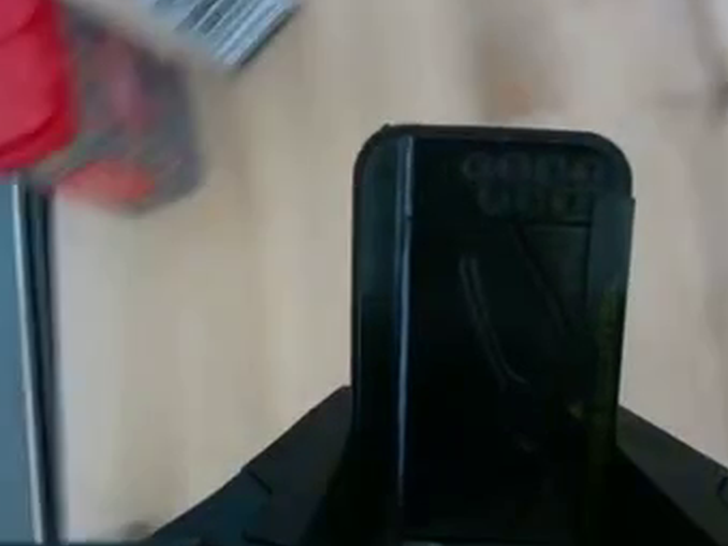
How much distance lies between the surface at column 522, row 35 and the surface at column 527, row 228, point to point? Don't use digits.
Thirty-eight centimetres.
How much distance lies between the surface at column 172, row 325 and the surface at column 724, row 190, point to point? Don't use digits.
Twenty-nine centimetres.
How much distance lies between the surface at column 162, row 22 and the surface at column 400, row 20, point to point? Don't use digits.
Nine centimetres.
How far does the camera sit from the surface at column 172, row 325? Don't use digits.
Thirty centimetres.
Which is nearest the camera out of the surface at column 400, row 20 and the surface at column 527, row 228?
The surface at column 527, row 228.
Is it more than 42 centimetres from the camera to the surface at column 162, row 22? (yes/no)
No.
